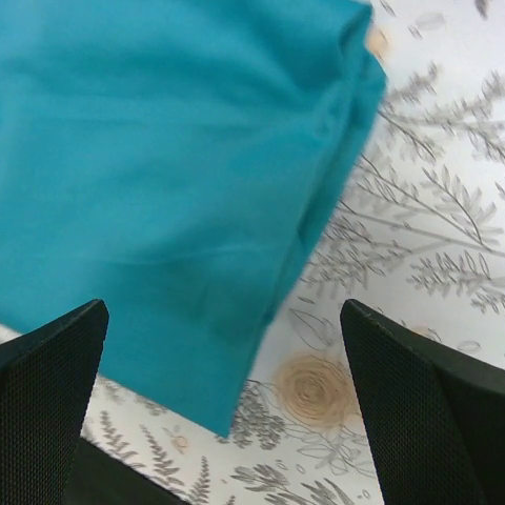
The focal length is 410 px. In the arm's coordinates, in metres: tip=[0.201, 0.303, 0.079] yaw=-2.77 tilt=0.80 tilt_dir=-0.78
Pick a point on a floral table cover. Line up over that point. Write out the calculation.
Floral table cover: pixel (442, 237)
Going straight down, the gripper lands at: (271, 279)
Gap right in the picture ≈ 0.074 m
Gap up in the picture ≈ 0.023 m
Picture right, in the arm's axes = (cos(yaw), sin(yaw)) = (cos(-2.77), sin(-2.77)) = (-0.932, -0.363)
Picture up, in the arm's axes = (-sin(yaw), cos(yaw)) = (0.363, -0.932)
Move = gap right · picture right + gap up · picture up = 0.074 · (-0.932, -0.363) + 0.023 · (0.363, -0.932) = (-0.061, -0.048) m
New position = tip + move = (0.201, 0.303) + (-0.061, -0.048) = (0.140, 0.255) m
Distance to move = √((-0.061)² + (-0.048)²) = 0.078 m
Lined up to begin with (within 0.02 m)? 0.078 ≥ 0.02, so no
